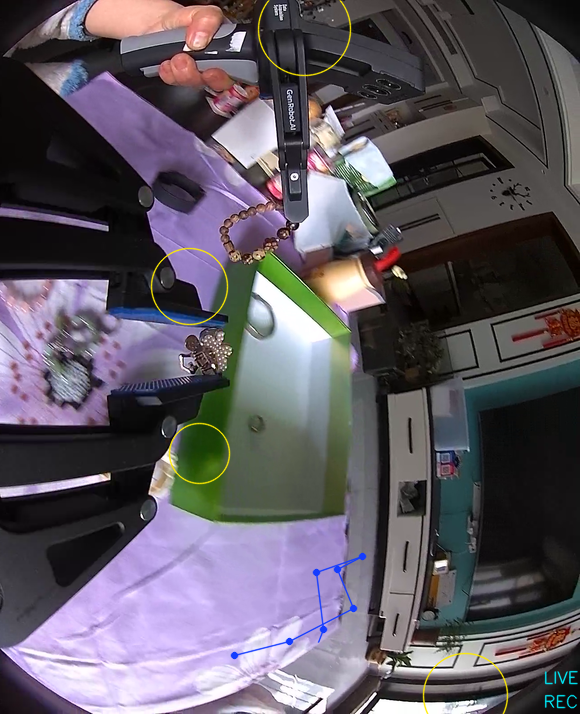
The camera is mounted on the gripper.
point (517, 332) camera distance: 1.5 metres.
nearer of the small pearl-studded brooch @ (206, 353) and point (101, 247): Point (101, 247).
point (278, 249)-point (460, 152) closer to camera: Point (278, 249).
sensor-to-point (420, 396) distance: 1.6 metres.
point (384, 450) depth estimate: 1.7 metres.
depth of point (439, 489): 1.5 metres.
